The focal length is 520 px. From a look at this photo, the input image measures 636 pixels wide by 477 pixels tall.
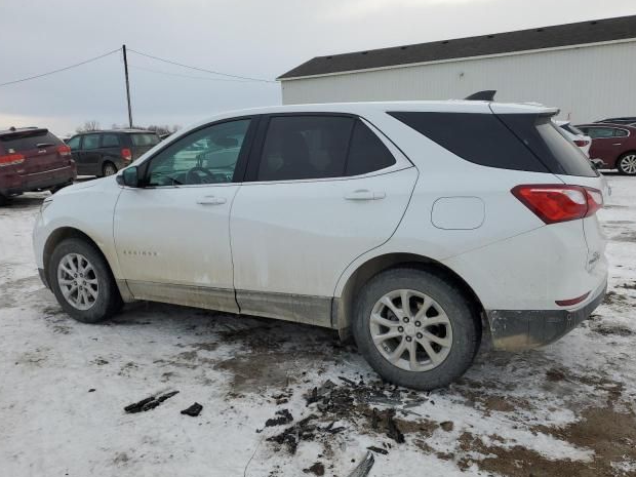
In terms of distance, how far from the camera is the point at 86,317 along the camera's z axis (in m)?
4.37

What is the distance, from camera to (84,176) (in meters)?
18.6

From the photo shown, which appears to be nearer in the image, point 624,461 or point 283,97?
point 624,461

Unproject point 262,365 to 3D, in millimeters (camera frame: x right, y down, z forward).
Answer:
(-382, 868, 3547)

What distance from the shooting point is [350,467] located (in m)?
2.45

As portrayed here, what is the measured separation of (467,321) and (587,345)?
1.43 m

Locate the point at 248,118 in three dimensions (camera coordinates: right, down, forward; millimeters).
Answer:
(-495, -858, 3705)

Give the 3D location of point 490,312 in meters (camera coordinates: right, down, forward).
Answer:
(0.96, 0.41, 2.87)

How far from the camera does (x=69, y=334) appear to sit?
418 cm

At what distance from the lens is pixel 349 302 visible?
3332mm

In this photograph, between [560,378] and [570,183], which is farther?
[560,378]

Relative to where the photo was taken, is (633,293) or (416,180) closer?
(416,180)

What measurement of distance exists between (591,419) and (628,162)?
1484 cm

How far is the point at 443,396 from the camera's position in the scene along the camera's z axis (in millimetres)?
3086

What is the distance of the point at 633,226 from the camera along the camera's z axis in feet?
26.3

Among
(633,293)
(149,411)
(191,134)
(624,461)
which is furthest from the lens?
(633,293)

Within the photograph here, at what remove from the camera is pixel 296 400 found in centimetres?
306

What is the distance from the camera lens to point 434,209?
2903 millimetres

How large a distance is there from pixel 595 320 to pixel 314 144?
2730 millimetres

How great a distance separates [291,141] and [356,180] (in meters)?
0.63

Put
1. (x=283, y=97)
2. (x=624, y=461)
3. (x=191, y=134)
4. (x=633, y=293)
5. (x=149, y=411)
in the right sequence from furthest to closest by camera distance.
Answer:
(x=283, y=97) > (x=633, y=293) > (x=191, y=134) > (x=149, y=411) > (x=624, y=461)

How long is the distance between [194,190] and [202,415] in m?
1.60

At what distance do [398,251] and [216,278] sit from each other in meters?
1.37
